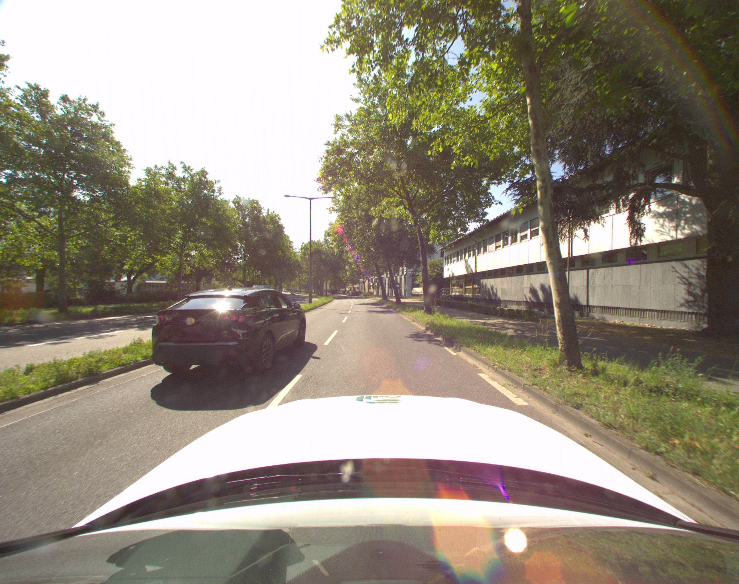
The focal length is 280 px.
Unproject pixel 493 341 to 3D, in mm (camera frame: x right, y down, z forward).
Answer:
(3373, 1426, 7880)

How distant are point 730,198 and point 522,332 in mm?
7004

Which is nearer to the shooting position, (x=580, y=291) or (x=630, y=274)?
(x=630, y=274)

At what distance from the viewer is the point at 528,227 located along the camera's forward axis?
886 inches

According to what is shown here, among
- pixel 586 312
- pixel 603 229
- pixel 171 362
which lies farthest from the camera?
pixel 586 312

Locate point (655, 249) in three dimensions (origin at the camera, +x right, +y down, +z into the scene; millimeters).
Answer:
(13297, -1914, 13109)

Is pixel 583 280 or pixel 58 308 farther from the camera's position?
pixel 58 308

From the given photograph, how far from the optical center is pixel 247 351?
15.1 ft

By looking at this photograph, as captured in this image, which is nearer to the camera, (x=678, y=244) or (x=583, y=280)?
(x=678, y=244)

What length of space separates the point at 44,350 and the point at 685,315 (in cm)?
2251

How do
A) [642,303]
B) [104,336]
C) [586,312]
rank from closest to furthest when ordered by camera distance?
1. [104,336]
2. [642,303]
3. [586,312]

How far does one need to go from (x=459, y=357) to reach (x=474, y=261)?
29.1m

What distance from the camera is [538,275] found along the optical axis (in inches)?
857

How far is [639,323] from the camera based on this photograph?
13736 mm

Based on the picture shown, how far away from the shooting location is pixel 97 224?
18.2m

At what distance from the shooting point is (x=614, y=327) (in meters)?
11.5

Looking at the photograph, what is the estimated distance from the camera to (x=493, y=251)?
28.5 meters

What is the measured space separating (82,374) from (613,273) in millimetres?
21024

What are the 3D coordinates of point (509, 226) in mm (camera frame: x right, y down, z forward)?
(12366, -5822, 25450)

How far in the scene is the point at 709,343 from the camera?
26.2 feet

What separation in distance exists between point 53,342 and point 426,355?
36.9ft

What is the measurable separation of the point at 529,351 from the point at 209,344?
6327 mm

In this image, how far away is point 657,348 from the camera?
7.62 meters
